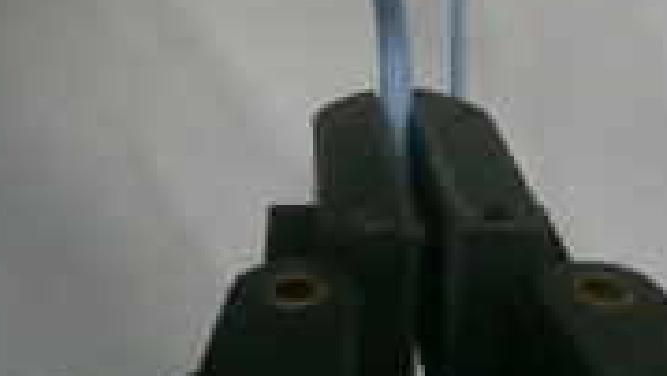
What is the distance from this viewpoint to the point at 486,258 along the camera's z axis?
77 mm

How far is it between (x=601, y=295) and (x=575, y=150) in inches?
7.38

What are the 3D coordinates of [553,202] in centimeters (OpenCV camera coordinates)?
(6.6, 0.4, 24.7)

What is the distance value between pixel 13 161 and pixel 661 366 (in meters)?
0.25

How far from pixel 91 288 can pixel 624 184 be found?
0.546 ft

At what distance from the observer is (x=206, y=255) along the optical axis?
0.832 ft

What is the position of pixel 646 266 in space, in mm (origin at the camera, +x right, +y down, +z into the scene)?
(90, 22, 237)

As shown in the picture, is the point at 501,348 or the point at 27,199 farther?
the point at 27,199

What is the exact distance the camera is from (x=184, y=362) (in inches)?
9.53

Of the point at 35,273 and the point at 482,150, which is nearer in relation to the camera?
the point at 482,150

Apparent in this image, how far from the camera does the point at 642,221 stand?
242 mm

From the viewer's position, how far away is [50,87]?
0.28 m

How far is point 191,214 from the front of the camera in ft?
0.85

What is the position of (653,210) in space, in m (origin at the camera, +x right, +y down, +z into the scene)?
(0.095, 0.006, 0.243)

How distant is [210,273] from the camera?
25.1 cm

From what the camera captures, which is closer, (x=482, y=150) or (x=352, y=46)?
(x=482, y=150)

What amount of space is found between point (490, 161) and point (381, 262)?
0.02 metres

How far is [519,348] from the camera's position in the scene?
0.08m

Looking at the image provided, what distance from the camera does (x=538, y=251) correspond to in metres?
0.08

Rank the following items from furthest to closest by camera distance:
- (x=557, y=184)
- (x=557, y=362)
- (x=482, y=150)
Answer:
(x=557, y=184) → (x=482, y=150) → (x=557, y=362)

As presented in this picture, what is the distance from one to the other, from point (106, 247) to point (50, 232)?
0.02m

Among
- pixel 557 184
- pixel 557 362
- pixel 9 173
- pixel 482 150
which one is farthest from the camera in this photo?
pixel 9 173
